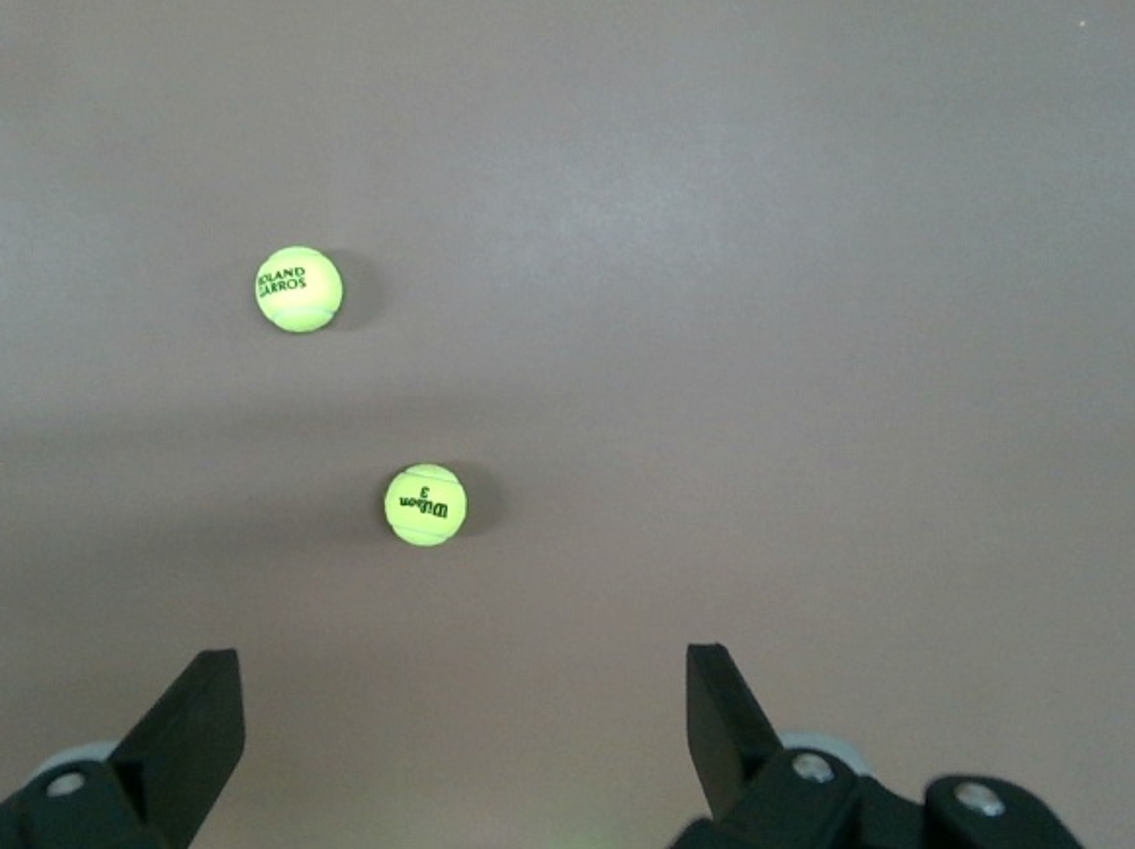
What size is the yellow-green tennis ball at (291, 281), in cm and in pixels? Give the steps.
Actual size: about 6.6 cm
Opposite edges: (268, 258), (329, 319)
Apparent size = sqrt((329 - 268)^2 + (319 - 258)^2) = 86 px
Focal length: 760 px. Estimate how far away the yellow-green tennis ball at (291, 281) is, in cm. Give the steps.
Distance = focal length * actual size / apparent size = 760 * 6.6 / 86 = 58.3 cm
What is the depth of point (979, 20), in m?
0.624
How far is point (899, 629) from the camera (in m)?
0.695
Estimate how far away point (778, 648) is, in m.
0.697
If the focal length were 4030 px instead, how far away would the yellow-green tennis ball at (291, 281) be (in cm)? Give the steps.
Distance = focal length * actual size / apparent size = 4030 * 6.6 / 86 = 309.3 cm
